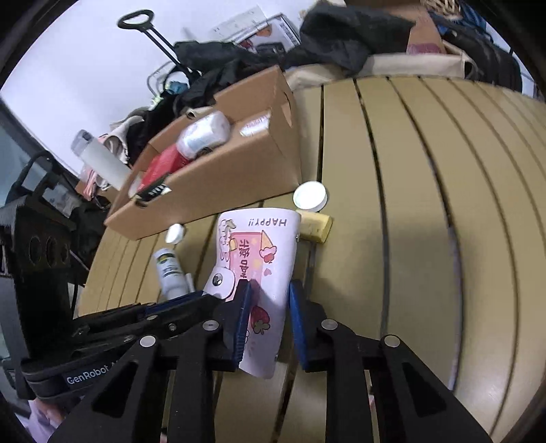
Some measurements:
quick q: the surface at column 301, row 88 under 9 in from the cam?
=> nope
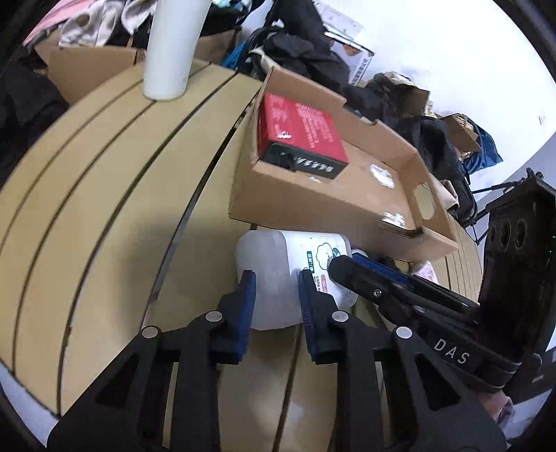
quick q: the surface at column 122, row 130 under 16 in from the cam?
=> yep
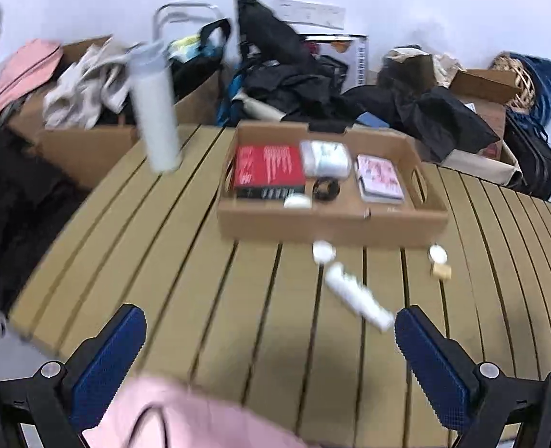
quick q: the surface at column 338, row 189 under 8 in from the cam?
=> nope
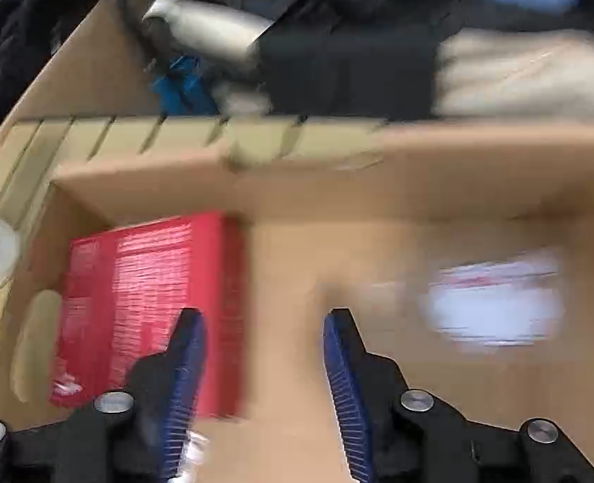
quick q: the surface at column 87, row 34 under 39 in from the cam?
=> yep
